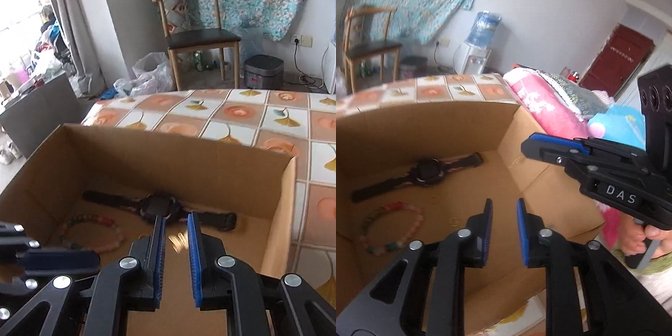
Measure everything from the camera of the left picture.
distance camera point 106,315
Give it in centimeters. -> approximately 5.2 cm
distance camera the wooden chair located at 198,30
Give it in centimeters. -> approximately 117.5 cm
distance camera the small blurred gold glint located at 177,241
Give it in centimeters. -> approximately 25.0 cm
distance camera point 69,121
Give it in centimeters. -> approximately 137.0 cm
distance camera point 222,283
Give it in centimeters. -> approximately 7.1 cm
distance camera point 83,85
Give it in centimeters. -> approximately 158.4 cm
